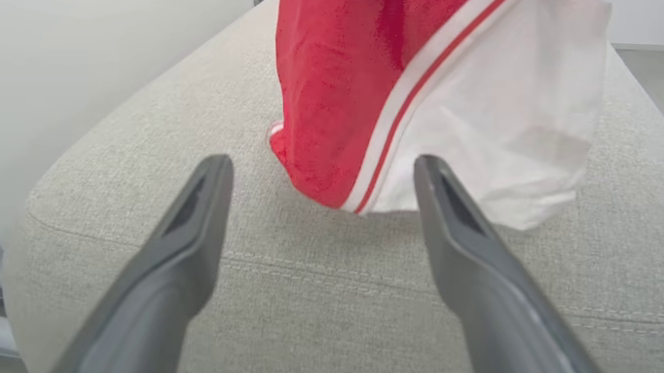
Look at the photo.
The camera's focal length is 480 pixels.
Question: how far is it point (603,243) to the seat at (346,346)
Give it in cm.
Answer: ~16.2 cm

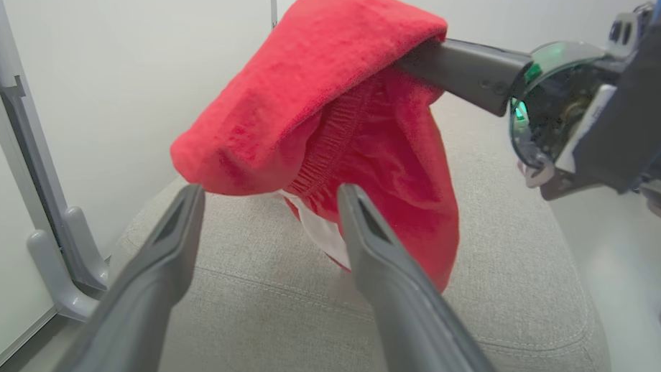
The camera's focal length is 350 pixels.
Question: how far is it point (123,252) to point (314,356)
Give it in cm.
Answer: ~26.9 cm

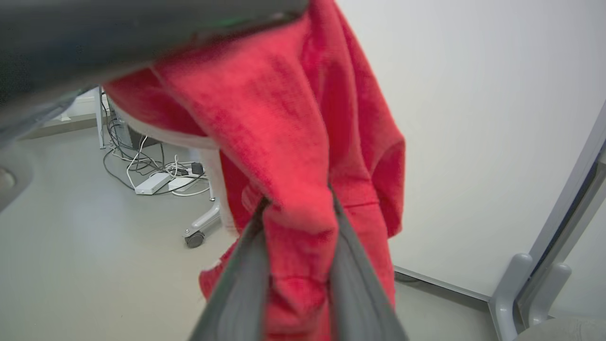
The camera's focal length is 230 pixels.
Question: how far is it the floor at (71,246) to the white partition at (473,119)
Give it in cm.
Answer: ~132.5 cm

